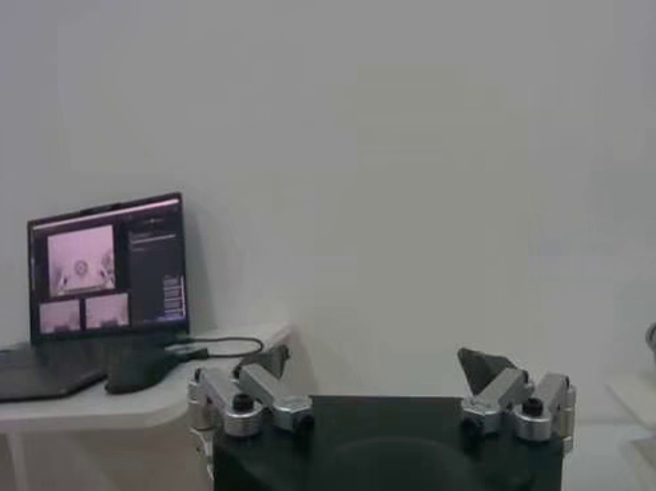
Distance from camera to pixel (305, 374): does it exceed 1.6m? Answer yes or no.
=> No.
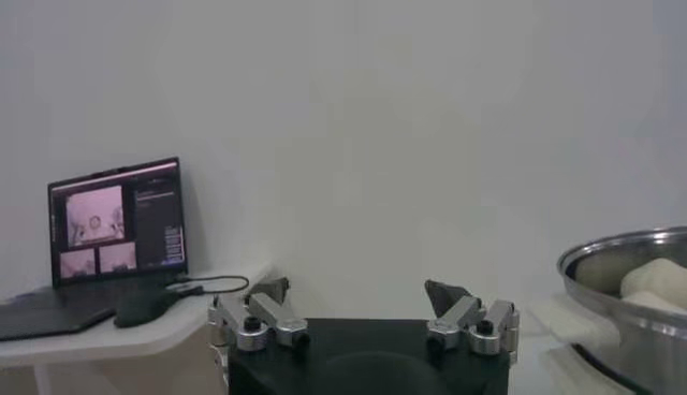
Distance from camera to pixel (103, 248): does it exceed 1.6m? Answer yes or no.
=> No.
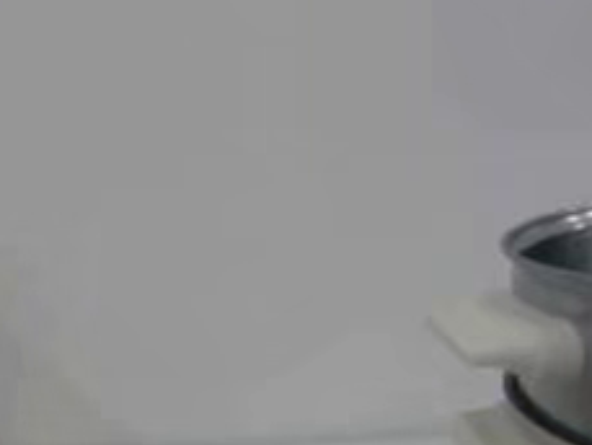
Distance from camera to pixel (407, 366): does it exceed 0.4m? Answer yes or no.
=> Yes.
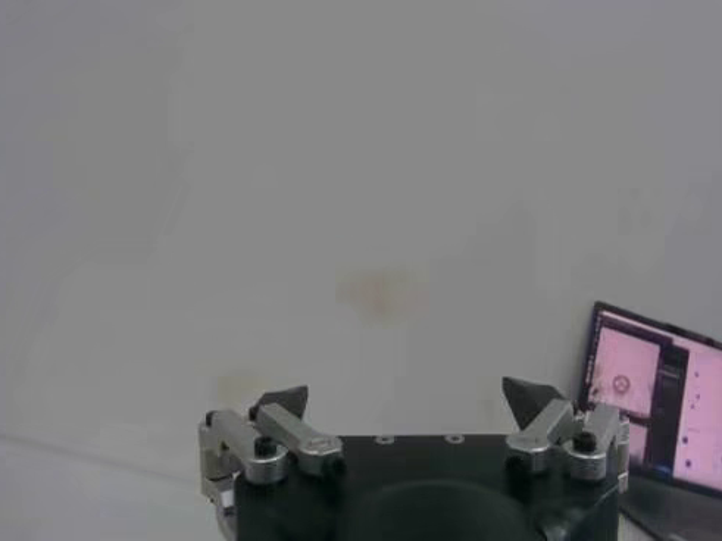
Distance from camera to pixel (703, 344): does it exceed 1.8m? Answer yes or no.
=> No.
